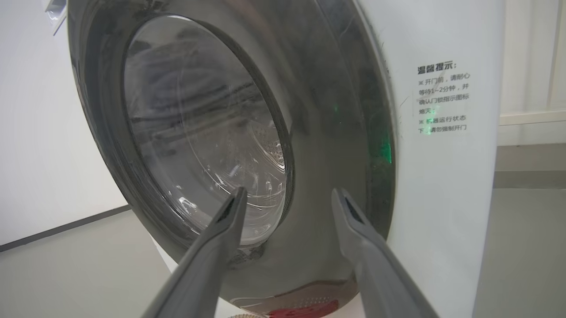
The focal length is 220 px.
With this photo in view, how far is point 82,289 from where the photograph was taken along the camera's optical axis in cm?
82.3

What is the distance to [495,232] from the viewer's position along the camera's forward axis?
1.869 feet

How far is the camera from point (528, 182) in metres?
0.687

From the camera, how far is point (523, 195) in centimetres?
64.9

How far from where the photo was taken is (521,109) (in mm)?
794

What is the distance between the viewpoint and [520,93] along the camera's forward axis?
2.544 ft

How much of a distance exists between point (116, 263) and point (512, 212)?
4.746 feet

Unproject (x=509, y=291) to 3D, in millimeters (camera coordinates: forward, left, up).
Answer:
(430, -472, -244)

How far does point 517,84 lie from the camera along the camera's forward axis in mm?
759

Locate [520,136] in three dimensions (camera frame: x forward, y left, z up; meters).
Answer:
(0.810, -0.921, 0.151)

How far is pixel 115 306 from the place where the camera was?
706 mm

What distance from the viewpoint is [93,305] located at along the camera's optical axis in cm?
73.1

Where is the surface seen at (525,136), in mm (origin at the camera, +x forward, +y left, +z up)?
(808, -941, 151)
